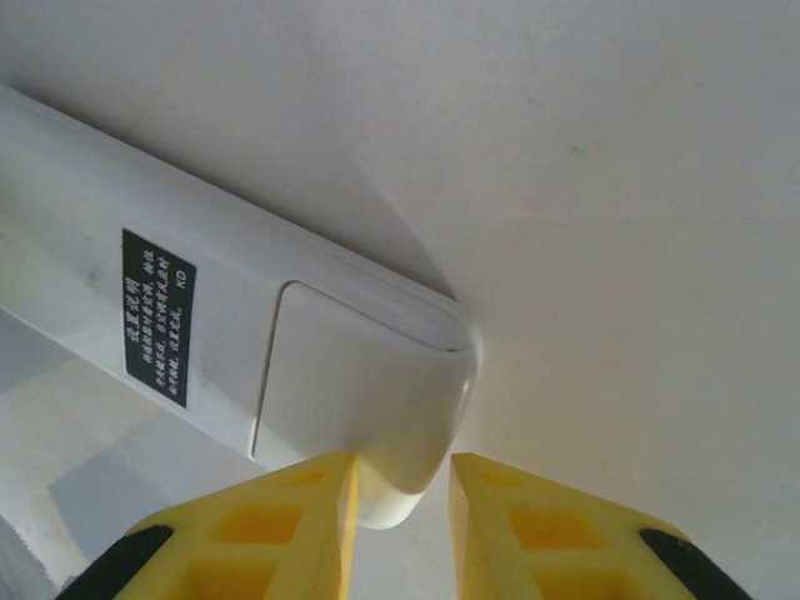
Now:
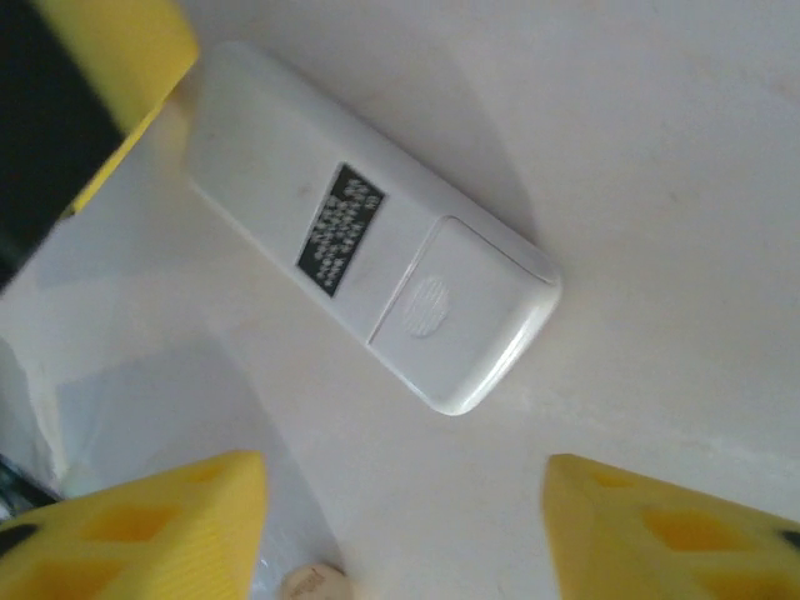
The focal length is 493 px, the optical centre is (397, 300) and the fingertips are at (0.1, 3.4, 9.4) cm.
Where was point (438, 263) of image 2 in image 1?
[298, 349]
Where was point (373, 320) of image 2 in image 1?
[245, 429]
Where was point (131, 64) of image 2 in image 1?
out of view
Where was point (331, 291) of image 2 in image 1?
[182, 400]
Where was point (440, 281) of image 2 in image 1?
[310, 373]
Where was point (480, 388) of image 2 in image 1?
[413, 494]
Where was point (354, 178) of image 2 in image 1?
[147, 248]
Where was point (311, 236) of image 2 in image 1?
[129, 335]
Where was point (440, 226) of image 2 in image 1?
[281, 300]
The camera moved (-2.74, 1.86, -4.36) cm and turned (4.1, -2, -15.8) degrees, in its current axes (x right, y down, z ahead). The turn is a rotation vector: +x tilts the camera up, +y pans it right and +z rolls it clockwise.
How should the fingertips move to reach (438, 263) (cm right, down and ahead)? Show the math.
In image 1: (298, 349)
Lens distortion: small
Corrected for the turn = (298, 349) rotated by (-4.1, 2, 15.8) degrees = (300, 357)
Disparity in x = 300 - 438 = -138 px
Pixels from centre = 300 - 397 = -97 px
Depth = (focal length × move right - pixels from centre × move ahead) / disparity = (493 × (-2.74) - (-97) × (-4.36)) / (-138) = (-1350.82 - 422.92) / (-138) = -1773.74 / (-138) = 12.9 cm
Right of the camera = (x - centre x) × depth / focal length = (438 - 397) × 12.9 / 493 = 1.1 cm
Down from the camera = (y - centre y) × depth / focal length = (263 - 300) × 12.9 / 493 = -1.0 cm
From the fingertips = (right, down, depth) - fingertips = (1.1, -1.0, 12.9) - (0.1, 3.4, 9.4) = (1.0, -4.4, 3.5) cm
Between the fingers? no
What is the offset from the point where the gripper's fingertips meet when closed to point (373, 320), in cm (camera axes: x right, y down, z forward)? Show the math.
In image 1: (245, 429)
Lens distortion: small
Corrected for the turn = (245, 429) rotated by (-4.1, 2, 15.8) degrees = (227, 421)
Disparity in x = 227 - 373 = -146 px
Pixels from centre = 227 - 397 = -170 px
Depth = (focal length × move right - pixels from centre × move ahead) / disparity = (493 × (-2.74) - (-170) × (-4.36)) / (-146) = (-1350.82 - 741.2) / (-146) = -2092.02 / (-146) = 14.3 cm
Right of the camera = (x - centre x) × depth / focal length = (373 - 397) × 14.3 / 493 = -0.7 cm
Down from the camera = (y - centre y) × depth / focal length = (320 - 300) × 14.3 / 493 = 0.6 cm
From the fingertips = (right, down, depth) - fingertips = (-0.7, 0.6, 14.3) - (0.1, 3.4, 9.4) = (-0.8, -2.8, 4.9) cm
Between the fingers? no
